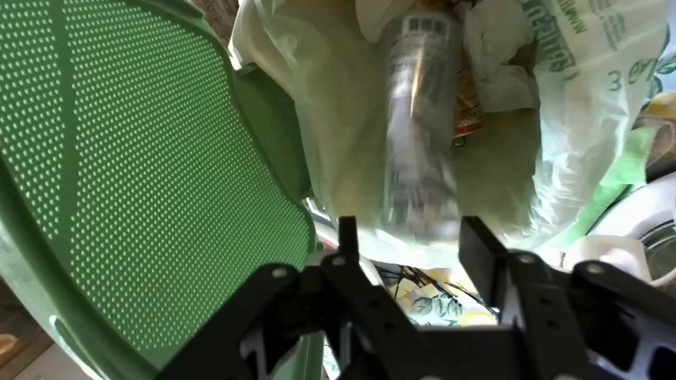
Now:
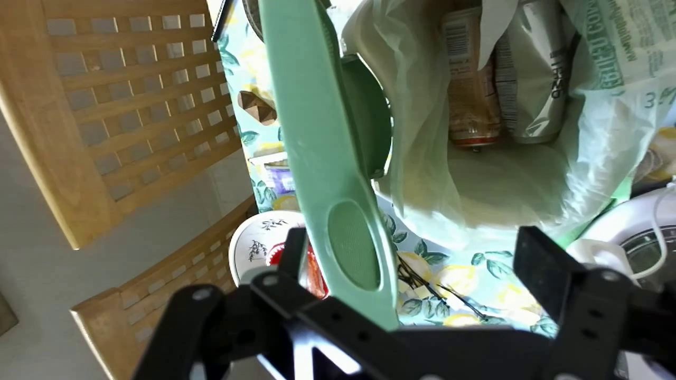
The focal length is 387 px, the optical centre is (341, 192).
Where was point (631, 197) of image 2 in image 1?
[649, 181]
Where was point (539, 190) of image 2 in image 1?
[511, 194]
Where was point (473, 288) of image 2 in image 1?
hidden
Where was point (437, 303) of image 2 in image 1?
[448, 301]
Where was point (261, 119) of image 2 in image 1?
hidden
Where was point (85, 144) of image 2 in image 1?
hidden
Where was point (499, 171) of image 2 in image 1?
[469, 169]
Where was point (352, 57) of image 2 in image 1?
[251, 67]
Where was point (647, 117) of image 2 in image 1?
[616, 103]
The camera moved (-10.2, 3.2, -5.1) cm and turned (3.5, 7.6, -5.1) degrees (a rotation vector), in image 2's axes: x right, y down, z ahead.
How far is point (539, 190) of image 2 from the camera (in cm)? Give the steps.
Match in image 1: (511, 194)
Lens distortion: small
Corrected for the turn = (511, 194) rotated by (-3.5, -7.6, 5.1) degrees = (451, 229)
Disparity in x = 451 − 539 = -88 px
Pixels from centre = 451 − 341 = 110 px
Depth = (focal length × move right − pixels from centre × move ahead) / disparity = (387 × (-10.2) − 110 × (-5.1)) / (-88) = (-3947.4 − (-561)) / (-88) = -3386.4 / (-88) = 38.5 cm
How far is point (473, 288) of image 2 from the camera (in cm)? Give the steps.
Match in image 1: hidden, so can't triangulate
Depth by eye ≈ 66.7 cm
